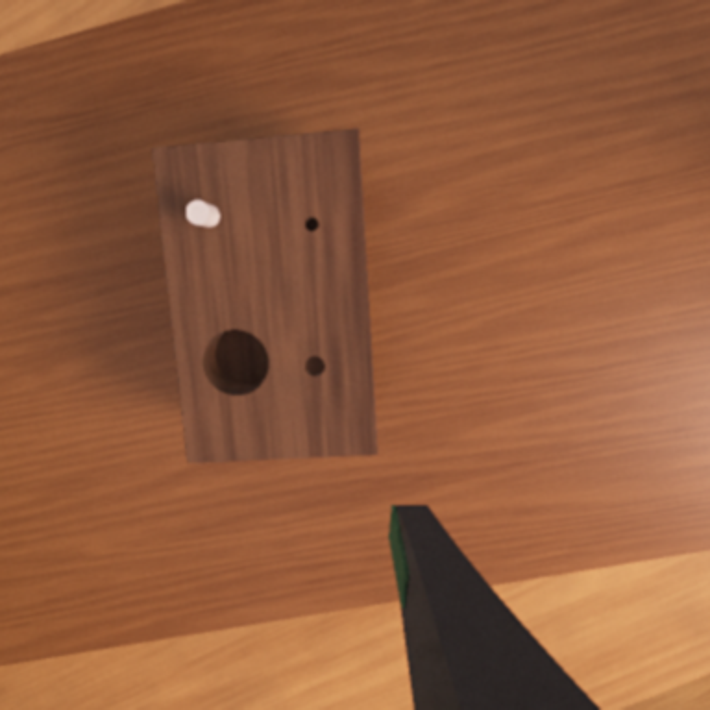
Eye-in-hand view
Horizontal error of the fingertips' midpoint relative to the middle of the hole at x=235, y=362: 2.0cm
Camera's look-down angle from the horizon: 81 degrees
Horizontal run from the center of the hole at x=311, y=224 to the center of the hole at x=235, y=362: 7.4cm
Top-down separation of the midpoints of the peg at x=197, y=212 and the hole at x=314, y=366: 8.5cm
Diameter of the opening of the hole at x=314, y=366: 1.0cm
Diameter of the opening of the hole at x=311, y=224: 0.7cm
